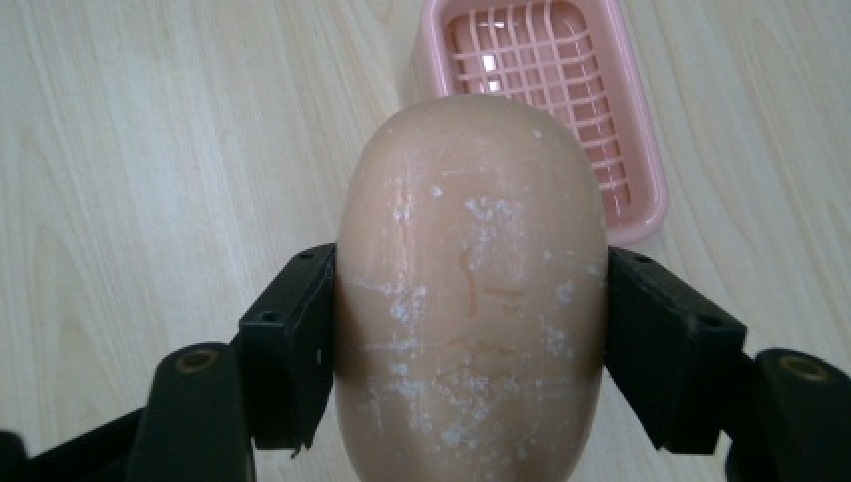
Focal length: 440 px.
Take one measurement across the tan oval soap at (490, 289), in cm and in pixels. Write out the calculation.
True size: about 5.1 cm
Edges: (336, 289), (605, 289)
Size in pixels = 605 - 336 = 269 px
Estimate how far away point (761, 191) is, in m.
0.213
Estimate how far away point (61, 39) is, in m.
0.197
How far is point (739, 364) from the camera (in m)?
0.065
